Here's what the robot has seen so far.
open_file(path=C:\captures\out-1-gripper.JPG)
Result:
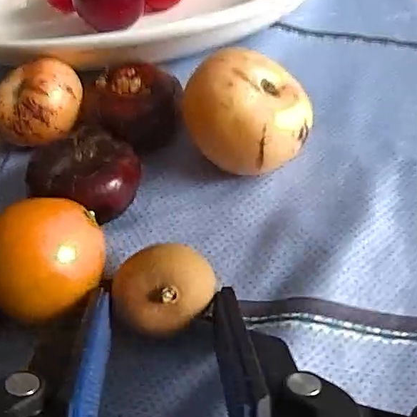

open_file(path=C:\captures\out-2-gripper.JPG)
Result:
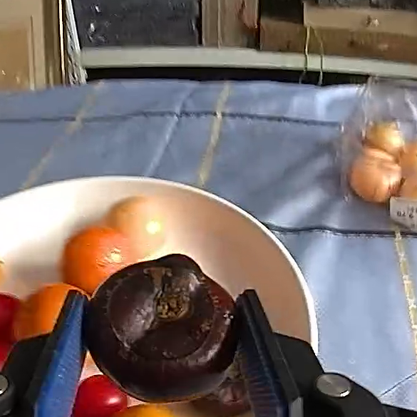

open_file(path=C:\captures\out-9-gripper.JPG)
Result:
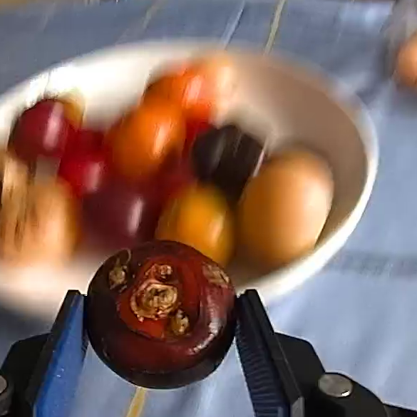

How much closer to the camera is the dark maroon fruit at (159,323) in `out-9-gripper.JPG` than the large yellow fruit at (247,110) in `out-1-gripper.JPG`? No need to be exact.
3cm
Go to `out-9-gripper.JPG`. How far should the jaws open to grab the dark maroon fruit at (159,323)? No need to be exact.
Approximately 4cm
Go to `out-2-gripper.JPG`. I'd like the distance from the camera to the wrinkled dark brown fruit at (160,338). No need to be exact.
Approximately 11cm
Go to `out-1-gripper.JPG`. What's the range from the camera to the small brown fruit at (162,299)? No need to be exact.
Approximately 11cm
